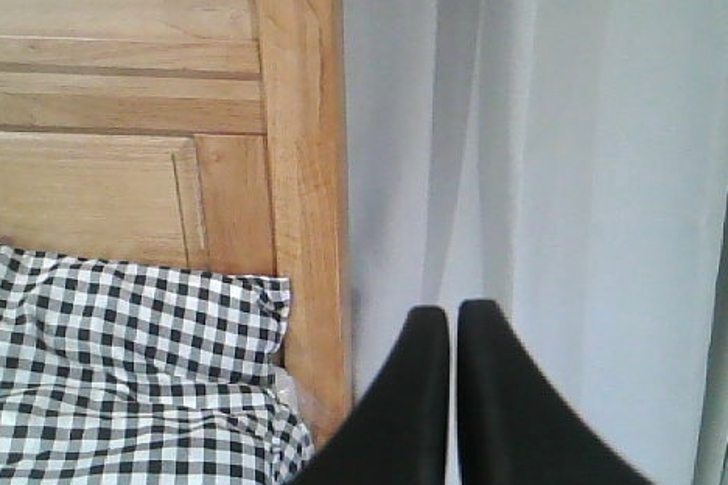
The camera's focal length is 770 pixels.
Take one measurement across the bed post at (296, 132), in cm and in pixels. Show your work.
True span ≈ 6.7 cm
Edges: (268, 134), (344, 130)
Span in the image = √((344 − 268)² + (134 − 130)²) = 76 px
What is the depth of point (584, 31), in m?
0.771
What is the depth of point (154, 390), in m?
0.677
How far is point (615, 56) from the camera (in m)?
0.778
